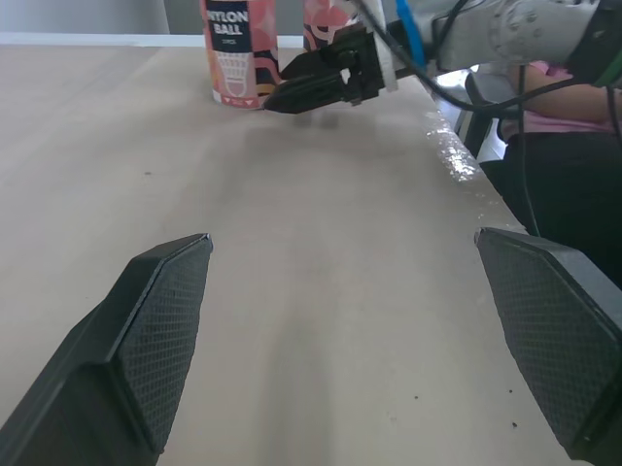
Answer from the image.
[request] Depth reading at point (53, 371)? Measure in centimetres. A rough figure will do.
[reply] 6 centimetres
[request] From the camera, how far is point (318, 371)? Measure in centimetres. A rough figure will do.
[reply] 17 centimetres
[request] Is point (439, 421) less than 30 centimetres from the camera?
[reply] yes
